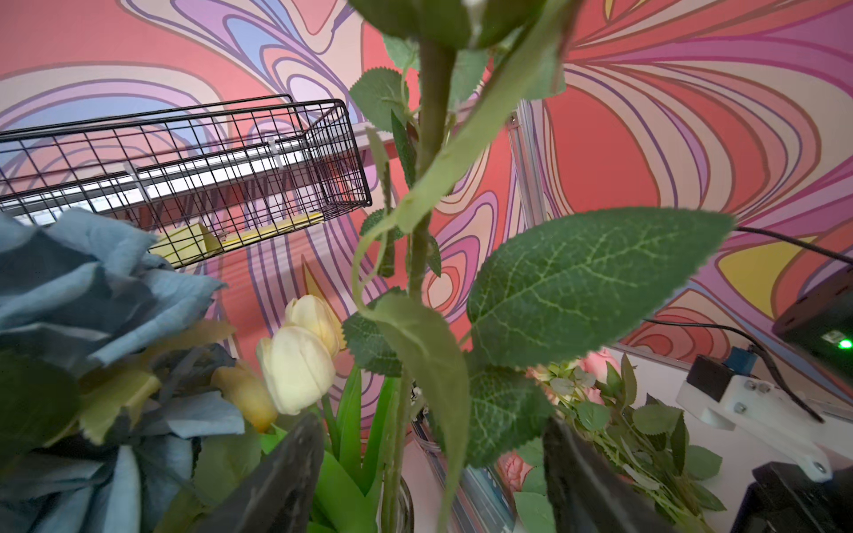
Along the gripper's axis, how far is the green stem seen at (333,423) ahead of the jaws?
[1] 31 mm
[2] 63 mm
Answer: [2]
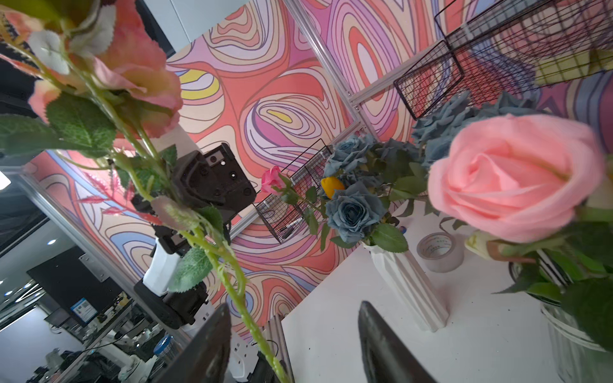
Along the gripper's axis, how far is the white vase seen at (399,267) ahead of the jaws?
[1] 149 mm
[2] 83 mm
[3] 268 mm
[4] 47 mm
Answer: [3]
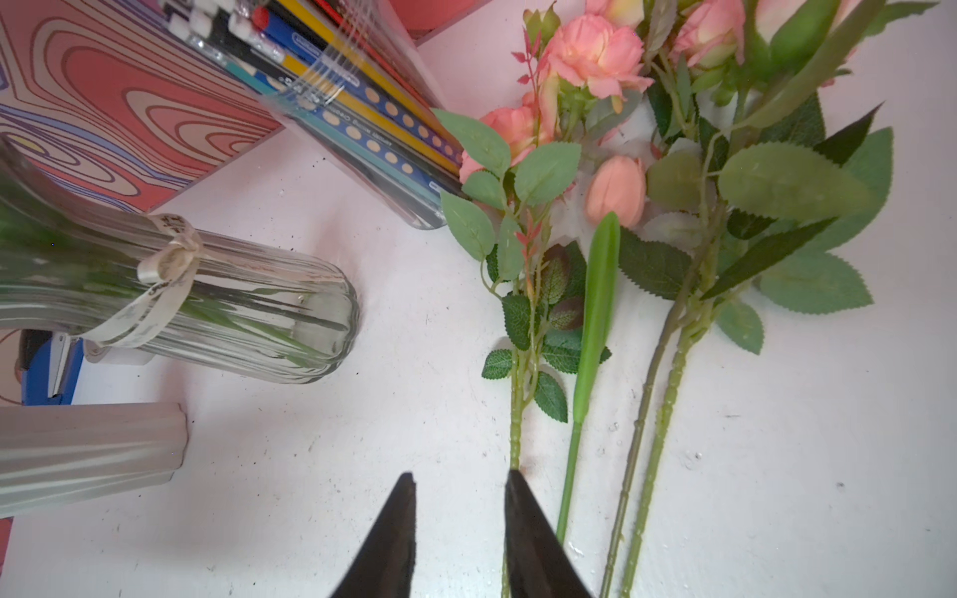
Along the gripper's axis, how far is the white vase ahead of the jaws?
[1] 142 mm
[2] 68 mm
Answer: [1]
